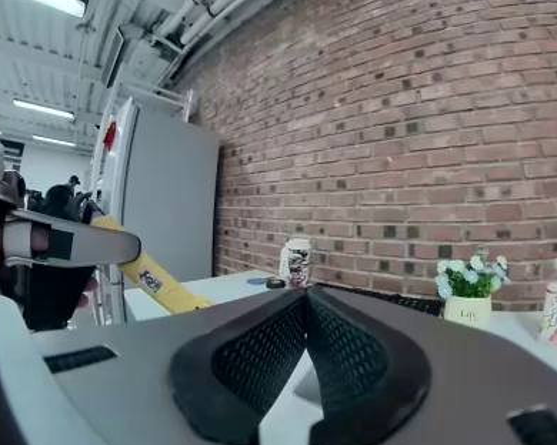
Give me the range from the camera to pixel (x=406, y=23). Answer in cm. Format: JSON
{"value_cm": 51.8}
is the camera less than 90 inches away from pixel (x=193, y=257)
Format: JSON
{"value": true}
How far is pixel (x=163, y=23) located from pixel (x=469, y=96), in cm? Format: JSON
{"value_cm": 234.3}
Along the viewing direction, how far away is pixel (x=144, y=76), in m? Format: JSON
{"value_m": 1.960}
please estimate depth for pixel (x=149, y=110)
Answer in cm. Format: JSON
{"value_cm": 87.3}
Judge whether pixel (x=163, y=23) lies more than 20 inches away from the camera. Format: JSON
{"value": true}
